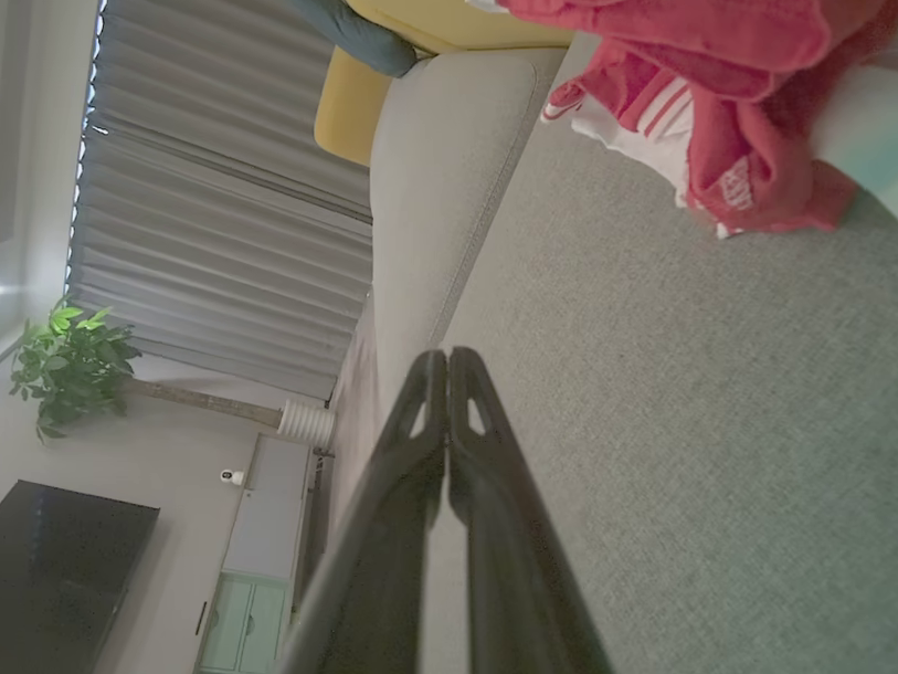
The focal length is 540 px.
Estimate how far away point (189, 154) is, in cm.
359.0
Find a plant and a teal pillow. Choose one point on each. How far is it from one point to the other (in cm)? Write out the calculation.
Plant: at (75, 353), depth ≈ 320.6 cm
Teal pillow: at (370, 43), depth ≈ 170.2 cm
Offset across the image ≈ 222.7 cm
Depth offset = 320.6 − 170.2 = 150.4 cm
Straight-line distance = √(offset across the image² + depth offset²) = √(222.7² + 150.4²) = 268.7 cm
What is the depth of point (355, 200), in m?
3.835
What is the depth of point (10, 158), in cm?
320.6
